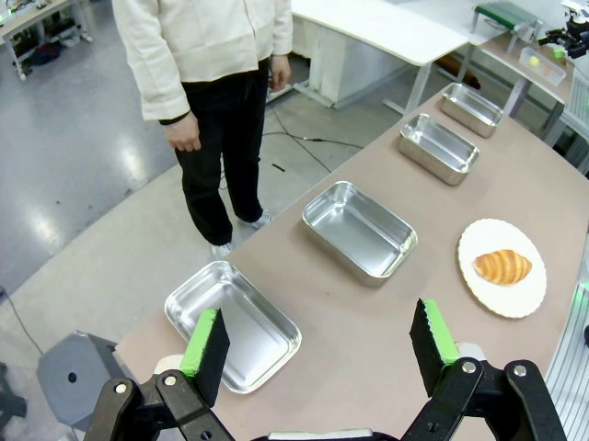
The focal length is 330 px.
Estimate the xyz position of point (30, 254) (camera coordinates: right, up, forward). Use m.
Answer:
(-1.526, -0.166, 1.503)

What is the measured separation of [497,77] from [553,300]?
3.283 meters

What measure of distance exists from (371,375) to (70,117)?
2.810 meters

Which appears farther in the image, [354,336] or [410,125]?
[410,125]

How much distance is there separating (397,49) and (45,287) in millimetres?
1998

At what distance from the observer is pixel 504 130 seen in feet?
2.787

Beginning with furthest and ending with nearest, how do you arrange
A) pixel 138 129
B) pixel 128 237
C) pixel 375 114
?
pixel 375 114 > pixel 138 129 > pixel 128 237

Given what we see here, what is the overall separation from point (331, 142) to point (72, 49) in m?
3.449

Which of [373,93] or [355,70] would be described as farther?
[373,93]

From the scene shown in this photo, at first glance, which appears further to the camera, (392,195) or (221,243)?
(221,243)

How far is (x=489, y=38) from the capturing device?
1.428 m

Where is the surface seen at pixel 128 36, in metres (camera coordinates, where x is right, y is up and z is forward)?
(-0.339, 0.387, 0.546)

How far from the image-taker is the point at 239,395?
438 mm

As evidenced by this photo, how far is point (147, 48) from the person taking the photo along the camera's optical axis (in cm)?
57.3

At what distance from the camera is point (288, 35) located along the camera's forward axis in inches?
33.98

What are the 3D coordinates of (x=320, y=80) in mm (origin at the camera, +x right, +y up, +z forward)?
(190, 1053, 2263)

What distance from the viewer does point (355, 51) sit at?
2.024 metres

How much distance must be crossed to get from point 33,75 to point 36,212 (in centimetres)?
233.9

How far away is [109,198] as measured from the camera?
1742 mm

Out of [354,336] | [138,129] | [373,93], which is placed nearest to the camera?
[354,336]

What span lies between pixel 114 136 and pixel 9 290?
1.252 metres

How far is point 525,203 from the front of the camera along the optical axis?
68.6 cm

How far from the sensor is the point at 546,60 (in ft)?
4.123
